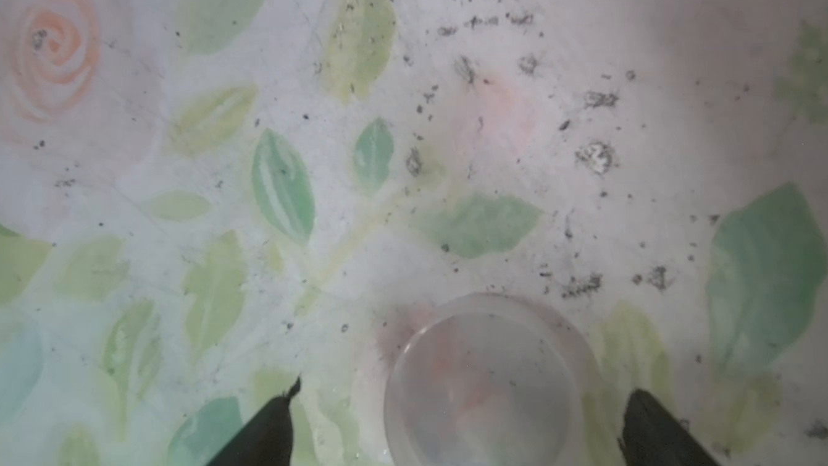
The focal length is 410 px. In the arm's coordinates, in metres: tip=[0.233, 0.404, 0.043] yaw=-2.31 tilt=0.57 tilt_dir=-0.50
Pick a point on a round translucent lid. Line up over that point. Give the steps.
Round translucent lid: pixel (485, 405)
Spot straight below the gripper: (472, 369)
Gap right in the picture ≈ 0.003 m
Gap up in the picture ≈ -0.009 m
Picture right, in the arm's axes = (cos(yaw), sin(yaw)) = (cos(-2.31), sin(-2.31)) = (-0.674, -0.739)
Picture up, in the arm's axes = (-sin(yaw), cos(yaw)) = (0.739, -0.674)
Move = gap right * picture right + gap up * picture up = 0.003 * (-0.674, -0.739) + (-0.009) * (0.739, -0.674) = (-0.009, 0.004) m
Target = tip + move = (0.233, 0.404) + (-0.009, 0.004) = (0.224, 0.408) m
Length of the move = sqrt((-0.009)^2 + 0.004^2) = 0.010 m
Already lined up (within 0.02 m)? 0.010 < 0.02, so yes
